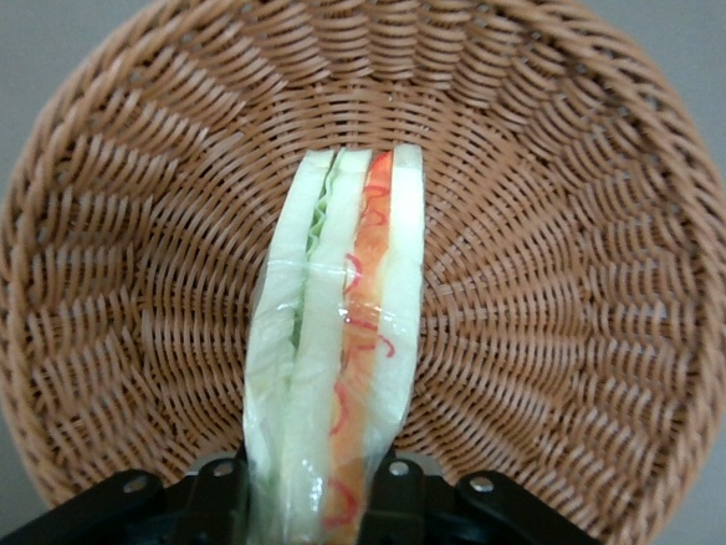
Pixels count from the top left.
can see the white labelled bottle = NO.
